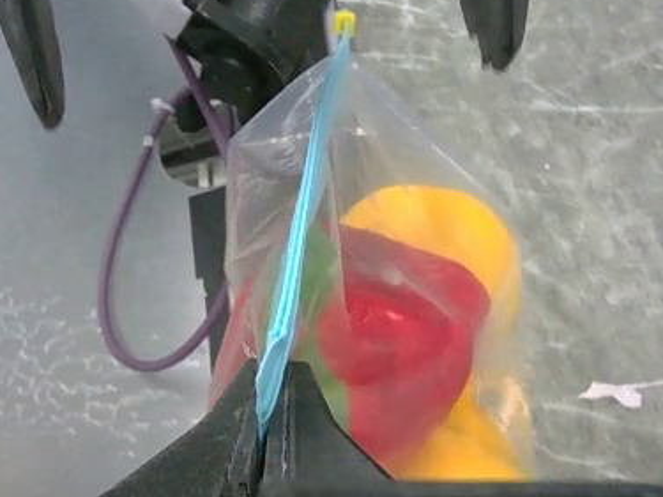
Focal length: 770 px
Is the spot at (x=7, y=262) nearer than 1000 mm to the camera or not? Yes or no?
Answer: yes
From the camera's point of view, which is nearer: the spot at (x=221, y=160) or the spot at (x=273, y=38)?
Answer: The closer one is the spot at (x=273, y=38).
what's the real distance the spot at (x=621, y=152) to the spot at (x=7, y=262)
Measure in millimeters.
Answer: Approximately 443 mm.
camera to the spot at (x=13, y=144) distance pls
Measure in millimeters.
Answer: Its depth is about 620 mm.
